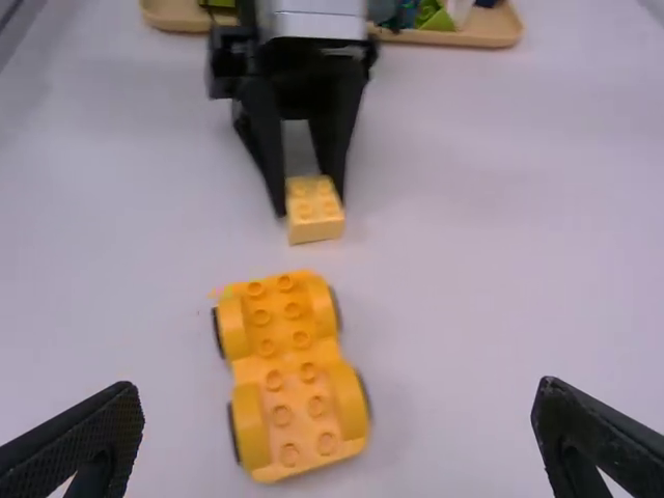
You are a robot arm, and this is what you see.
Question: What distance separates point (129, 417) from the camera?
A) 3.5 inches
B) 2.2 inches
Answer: A) 3.5 inches

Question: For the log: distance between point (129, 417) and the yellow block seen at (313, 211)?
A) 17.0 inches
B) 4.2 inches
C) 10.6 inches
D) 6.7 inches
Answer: D) 6.7 inches

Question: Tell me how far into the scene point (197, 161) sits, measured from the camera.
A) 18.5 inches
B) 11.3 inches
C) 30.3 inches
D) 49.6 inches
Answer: B) 11.3 inches

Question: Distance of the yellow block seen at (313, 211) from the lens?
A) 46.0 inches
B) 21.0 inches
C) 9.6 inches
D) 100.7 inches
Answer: C) 9.6 inches

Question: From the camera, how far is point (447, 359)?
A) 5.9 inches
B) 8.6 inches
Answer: B) 8.6 inches

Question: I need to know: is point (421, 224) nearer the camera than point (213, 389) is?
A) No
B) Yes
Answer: A) No

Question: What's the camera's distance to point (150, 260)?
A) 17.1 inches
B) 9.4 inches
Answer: B) 9.4 inches

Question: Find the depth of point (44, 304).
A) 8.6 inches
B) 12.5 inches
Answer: A) 8.6 inches

